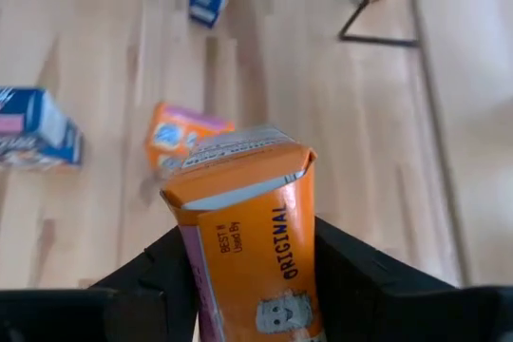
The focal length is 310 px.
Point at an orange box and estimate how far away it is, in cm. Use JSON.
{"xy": [239, 189], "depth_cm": 6.9}
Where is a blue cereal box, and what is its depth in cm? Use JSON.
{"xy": [207, 17], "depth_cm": 42.1}
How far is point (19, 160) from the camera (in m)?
0.311
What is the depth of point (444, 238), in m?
0.408
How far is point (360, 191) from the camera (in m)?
0.408
